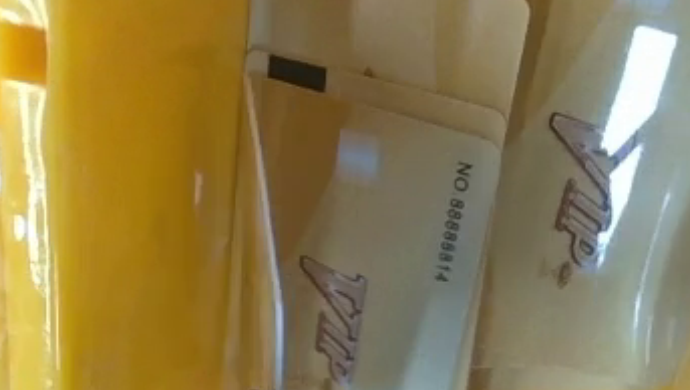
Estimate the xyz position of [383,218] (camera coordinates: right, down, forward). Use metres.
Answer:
(0.007, 0.005, 0.161)

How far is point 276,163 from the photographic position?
6.48 inches

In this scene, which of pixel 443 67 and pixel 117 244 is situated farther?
pixel 443 67

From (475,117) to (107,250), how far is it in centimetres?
6.9

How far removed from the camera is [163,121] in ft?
0.438

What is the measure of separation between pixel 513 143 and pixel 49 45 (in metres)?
0.090

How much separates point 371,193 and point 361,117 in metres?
0.014

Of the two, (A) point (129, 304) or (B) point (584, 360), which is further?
(B) point (584, 360)

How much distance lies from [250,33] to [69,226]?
2.45 inches

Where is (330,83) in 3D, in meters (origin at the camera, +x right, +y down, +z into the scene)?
(-0.003, -0.020, 0.161)

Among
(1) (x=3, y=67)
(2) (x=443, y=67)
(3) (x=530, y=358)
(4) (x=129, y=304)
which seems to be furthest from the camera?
(3) (x=530, y=358)

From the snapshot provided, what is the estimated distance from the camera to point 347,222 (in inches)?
6.41

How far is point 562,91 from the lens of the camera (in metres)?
0.159

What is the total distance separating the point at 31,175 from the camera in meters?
0.110

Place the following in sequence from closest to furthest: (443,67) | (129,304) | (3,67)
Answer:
(3,67)
(129,304)
(443,67)

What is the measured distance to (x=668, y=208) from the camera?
6.36 inches

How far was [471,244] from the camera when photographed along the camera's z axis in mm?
157

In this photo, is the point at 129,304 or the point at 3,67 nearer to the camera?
the point at 3,67

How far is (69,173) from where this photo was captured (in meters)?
0.111

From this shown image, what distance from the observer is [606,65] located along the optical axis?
15.6cm

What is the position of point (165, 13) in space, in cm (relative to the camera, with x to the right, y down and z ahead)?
(-2.6, -2.6, 12.7)

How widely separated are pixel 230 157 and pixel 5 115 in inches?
2.31

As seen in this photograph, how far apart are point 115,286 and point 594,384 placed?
0.106 m
